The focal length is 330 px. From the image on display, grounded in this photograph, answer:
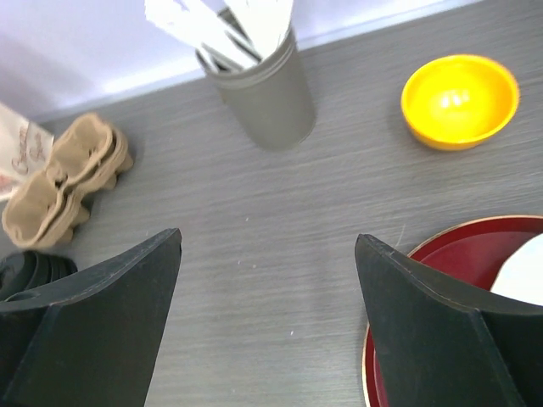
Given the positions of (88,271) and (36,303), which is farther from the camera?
(88,271)

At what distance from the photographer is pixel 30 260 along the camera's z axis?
445mm

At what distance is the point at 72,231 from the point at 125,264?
1.613 ft

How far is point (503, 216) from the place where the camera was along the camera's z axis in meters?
0.328

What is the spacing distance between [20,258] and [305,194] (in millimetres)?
394

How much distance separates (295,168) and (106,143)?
10.50 inches

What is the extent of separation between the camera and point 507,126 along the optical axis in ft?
1.260

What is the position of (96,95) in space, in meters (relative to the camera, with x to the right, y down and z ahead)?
(-0.343, -0.209, 0.640)

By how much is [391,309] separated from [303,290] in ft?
0.949

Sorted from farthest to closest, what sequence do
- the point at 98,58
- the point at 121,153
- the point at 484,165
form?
the point at 98,58 → the point at 121,153 → the point at 484,165

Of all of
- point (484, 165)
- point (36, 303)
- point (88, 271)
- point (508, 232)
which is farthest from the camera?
point (484, 165)

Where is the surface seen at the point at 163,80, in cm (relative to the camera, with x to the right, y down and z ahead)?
(-19.5, -22.0, 59.0)

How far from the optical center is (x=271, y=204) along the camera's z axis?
17.22 inches

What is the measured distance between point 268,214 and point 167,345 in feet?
0.676

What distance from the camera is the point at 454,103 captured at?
0.391 m

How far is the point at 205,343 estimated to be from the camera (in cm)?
39.7

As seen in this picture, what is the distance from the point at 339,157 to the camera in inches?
17.04

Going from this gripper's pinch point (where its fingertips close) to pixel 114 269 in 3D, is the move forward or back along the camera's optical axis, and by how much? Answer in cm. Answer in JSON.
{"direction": "back", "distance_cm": 5.2}

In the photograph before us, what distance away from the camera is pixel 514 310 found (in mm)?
63

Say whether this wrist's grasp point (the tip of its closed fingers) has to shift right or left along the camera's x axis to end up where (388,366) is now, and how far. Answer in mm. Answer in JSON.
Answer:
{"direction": "right", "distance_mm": 41}

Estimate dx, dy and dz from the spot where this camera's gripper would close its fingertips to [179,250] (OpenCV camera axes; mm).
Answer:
(-40, 4, 1)

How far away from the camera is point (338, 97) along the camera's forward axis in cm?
46.6

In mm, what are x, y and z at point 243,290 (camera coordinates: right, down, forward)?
(-36, 107, 408)

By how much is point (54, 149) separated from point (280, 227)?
365 millimetres

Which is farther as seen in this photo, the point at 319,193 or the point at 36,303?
the point at 319,193

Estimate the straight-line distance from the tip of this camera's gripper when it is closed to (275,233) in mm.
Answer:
273

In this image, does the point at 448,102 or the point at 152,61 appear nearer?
the point at 448,102
